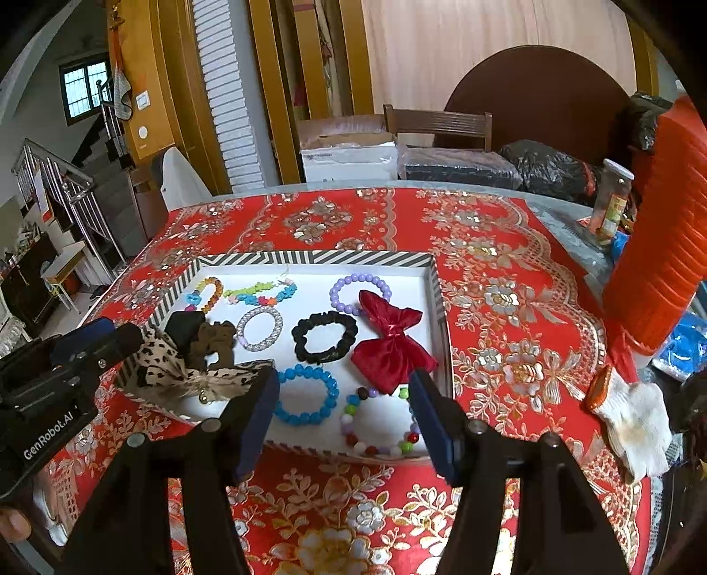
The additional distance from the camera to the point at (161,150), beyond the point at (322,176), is 0.231 meters.
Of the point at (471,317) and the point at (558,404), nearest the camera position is the point at (558,404).
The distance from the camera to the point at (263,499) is 0.165 meters.
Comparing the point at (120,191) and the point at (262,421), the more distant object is the point at (120,191).
